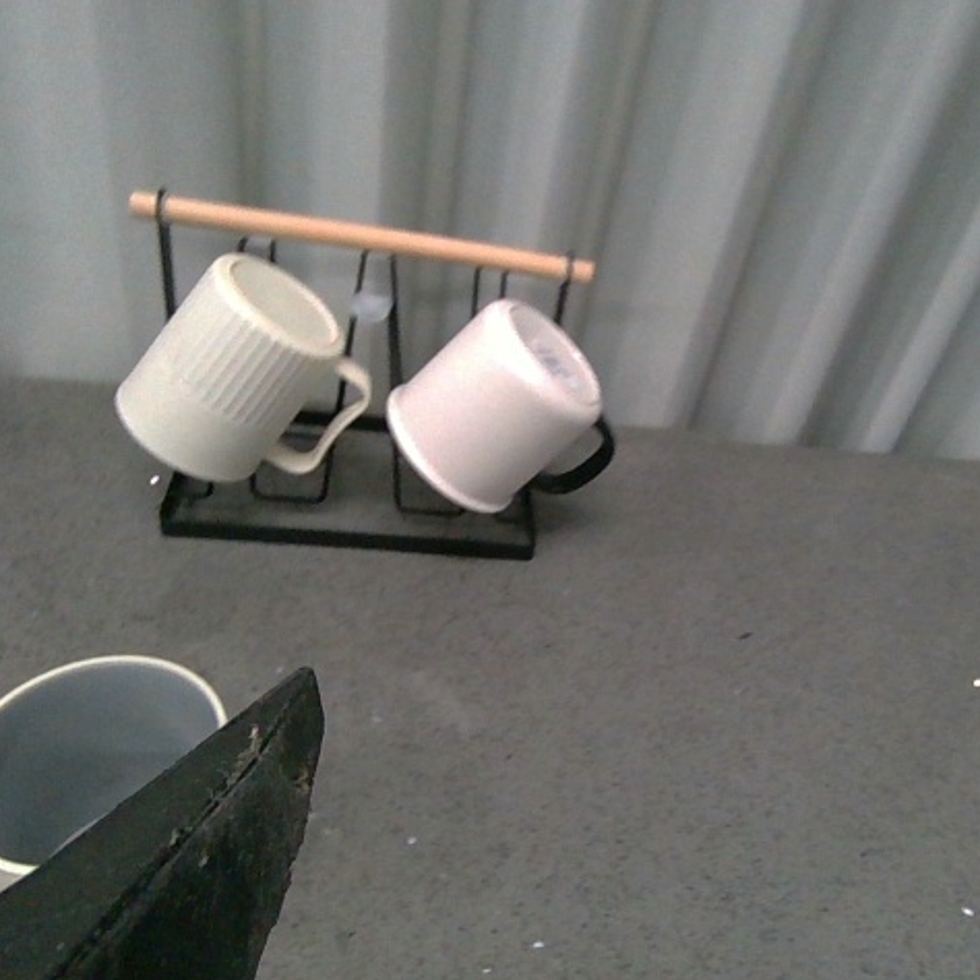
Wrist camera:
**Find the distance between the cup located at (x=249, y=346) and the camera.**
It's roughly 39.9 centimeters from the lens.

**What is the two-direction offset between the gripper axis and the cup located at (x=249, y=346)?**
You'd move 16.9 centimeters to the left and 6.3 centimeters down.

